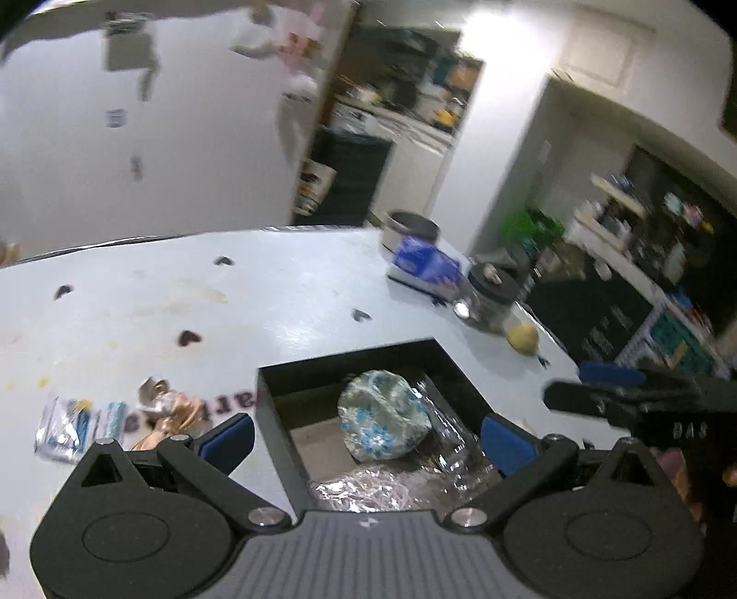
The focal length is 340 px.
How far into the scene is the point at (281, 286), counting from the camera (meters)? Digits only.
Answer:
0.481
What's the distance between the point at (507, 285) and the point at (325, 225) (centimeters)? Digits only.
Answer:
105.9
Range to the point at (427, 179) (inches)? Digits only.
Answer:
80.4
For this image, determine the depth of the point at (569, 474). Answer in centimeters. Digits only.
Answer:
7.6
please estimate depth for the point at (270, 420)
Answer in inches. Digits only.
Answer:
10.3
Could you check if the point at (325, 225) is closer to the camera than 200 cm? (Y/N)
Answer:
Y
